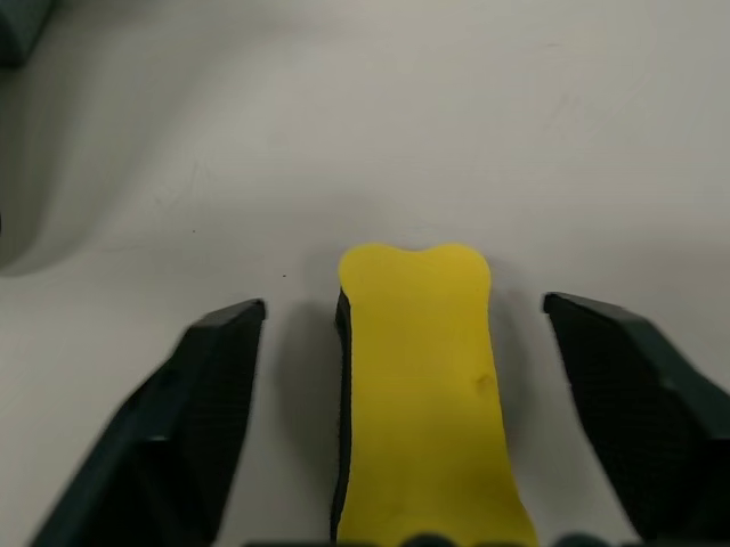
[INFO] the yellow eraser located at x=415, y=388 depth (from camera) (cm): 8.9
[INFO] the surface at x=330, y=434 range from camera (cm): 10.3
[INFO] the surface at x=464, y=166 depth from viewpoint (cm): 14.2
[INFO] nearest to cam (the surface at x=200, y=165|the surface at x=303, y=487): surface at x=303, y=487
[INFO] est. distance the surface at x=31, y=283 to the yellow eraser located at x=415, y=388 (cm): 10.2
